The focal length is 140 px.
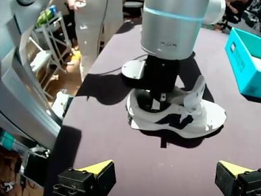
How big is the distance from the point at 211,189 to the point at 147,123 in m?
0.255

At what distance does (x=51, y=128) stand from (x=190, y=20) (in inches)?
32.31

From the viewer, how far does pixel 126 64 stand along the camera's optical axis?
306mm

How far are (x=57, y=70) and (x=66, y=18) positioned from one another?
953 millimetres

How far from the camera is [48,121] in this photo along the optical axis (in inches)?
27.38

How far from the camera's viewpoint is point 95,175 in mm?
85

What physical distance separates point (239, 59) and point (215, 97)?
234mm

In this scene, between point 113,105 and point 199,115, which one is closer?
point 199,115

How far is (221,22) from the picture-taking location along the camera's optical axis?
2.298 m

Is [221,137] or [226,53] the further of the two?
[226,53]

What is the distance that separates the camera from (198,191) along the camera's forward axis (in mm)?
276

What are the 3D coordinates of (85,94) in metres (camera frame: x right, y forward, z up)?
(-0.175, 0.523, 0.014)

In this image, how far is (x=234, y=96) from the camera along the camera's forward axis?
44.2 cm

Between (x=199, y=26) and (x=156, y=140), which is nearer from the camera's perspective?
(x=199, y=26)

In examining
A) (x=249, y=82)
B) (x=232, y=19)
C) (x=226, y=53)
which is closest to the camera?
(x=249, y=82)

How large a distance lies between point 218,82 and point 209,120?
239 millimetres

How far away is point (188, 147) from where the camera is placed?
0.356 m

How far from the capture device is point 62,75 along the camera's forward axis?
1.851 metres

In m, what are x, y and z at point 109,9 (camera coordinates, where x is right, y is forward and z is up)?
(-0.195, 0.927, 0.660)

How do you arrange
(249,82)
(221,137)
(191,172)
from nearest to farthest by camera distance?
(191,172) < (221,137) < (249,82)

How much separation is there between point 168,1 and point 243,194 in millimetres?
211

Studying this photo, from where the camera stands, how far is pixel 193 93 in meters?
0.306

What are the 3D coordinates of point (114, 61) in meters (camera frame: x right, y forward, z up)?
(-0.076, 0.625, 0.161)
